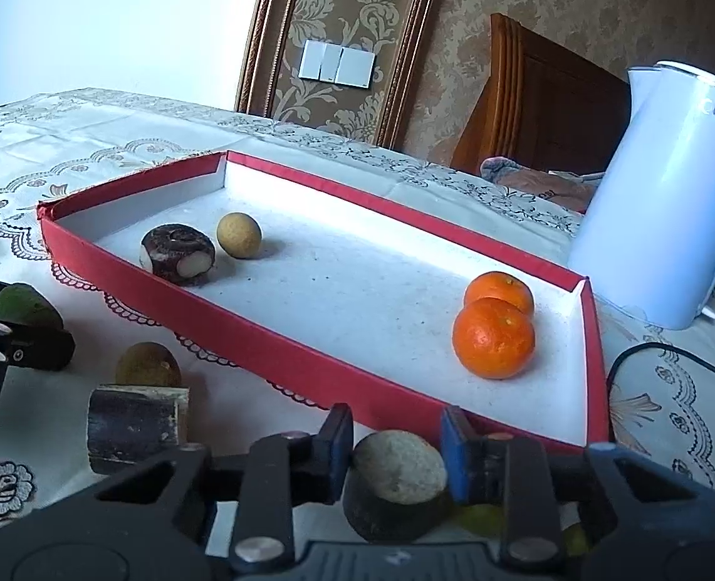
Input: Which would the camera see as farther away: the spot at pixel (403, 512) or the spot at pixel (547, 65)? Answer in a sentence.
Output: The spot at pixel (547, 65) is deeper.
Input: Estimate the real-world distance between the spot at pixel (699, 374) and the spot at pixel (346, 107). Tell me briefly.
Output: Roughly 97.4 cm.
Input: quick q: the spot at pixel (699, 374) farther from cam than the spot at pixel (314, 376)?
Output: Yep
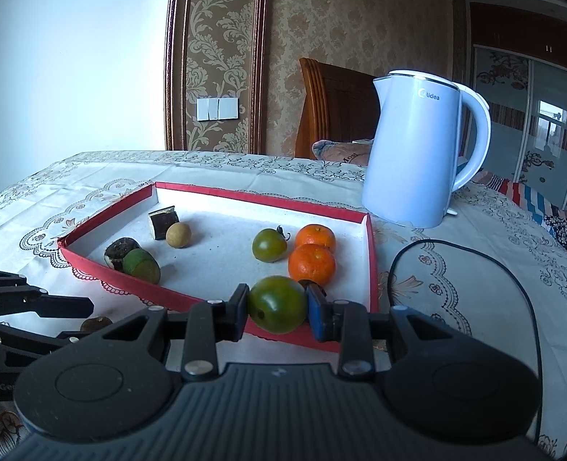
Input: Which would the camera see as farther away: the spot at pixel (433, 291) or the spot at pixel (87, 50)? Answer in a sentence.
Output: The spot at pixel (87, 50) is deeper.
Input: Estimate the real-world distance between the spot at pixel (87, 50) and the spot at pixel (490, 250). Tell me briefly.
Output: Roughly 131.9 cm.
Input: quick q: the spot at pixel (490, 250) farther from cam than the spot at pixel (205, 8)?
Output: Nope
